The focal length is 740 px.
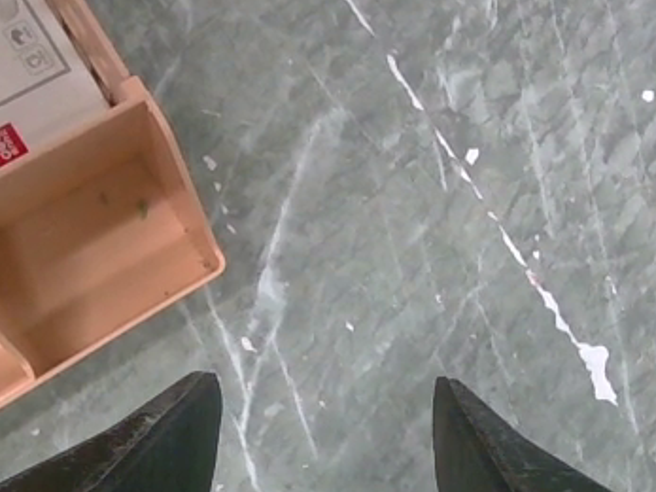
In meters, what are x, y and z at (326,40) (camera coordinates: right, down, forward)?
(-0.001, -0.096, 0.357)

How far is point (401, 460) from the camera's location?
0.349m

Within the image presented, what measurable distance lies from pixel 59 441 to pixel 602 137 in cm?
30.6

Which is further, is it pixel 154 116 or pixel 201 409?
pixel 154 116

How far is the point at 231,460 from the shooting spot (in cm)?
32.9

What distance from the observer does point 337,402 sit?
1.126 ft

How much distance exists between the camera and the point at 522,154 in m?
0.379

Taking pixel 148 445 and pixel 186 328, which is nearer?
pixel 148 445

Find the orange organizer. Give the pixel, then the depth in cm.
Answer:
(36, 228), 31.3 cm

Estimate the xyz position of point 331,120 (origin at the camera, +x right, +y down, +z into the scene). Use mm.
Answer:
(2, -58, 354)

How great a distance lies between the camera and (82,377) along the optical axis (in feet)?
1.035

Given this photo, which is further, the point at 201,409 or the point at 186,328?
the point at 186,328

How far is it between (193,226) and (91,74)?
0.223ft

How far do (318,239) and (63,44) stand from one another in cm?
13.4

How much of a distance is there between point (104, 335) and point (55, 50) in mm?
109

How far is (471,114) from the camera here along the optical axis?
0.373 m

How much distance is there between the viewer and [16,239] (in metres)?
0.310

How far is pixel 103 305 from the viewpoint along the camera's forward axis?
31.7 cm
